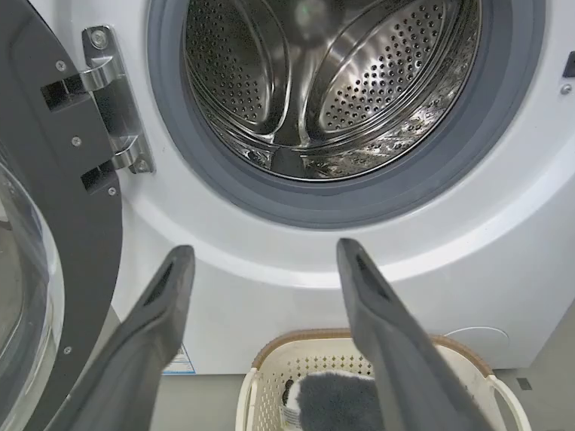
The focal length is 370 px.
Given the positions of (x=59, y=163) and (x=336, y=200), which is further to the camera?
(x=336, y=200)

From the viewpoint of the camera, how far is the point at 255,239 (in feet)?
1.458

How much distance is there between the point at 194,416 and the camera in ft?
1.876

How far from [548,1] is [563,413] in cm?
56.5

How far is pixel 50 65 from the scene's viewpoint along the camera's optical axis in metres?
0.258

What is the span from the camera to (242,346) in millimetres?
544

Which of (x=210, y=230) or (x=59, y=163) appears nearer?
(x=59, y=163)

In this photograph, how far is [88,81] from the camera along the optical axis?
0.295 m

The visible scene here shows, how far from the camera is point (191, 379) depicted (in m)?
0.619

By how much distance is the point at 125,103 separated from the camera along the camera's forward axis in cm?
33.8

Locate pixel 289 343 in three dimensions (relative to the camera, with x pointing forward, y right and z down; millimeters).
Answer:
(506, 1, 178)

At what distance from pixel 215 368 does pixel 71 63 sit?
0.482 m

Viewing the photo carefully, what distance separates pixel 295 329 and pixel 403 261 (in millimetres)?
178

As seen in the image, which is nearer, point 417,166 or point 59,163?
point 59,163

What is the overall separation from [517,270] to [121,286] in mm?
487

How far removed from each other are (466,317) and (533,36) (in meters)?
0.342

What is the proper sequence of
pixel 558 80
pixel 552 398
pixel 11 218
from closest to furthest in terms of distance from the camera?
1. pixel 11 218
2. pixel 558 80
3. pixel 552 398

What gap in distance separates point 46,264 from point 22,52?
0.152 meters

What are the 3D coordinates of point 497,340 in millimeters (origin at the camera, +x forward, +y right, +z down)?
(530, 296, 179)

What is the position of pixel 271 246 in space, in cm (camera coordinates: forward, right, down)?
(45.1, -2.1, 3.9)

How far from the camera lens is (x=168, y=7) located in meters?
0.296

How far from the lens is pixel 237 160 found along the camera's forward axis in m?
0.431

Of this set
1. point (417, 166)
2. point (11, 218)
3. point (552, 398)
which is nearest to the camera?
point (11, 218)
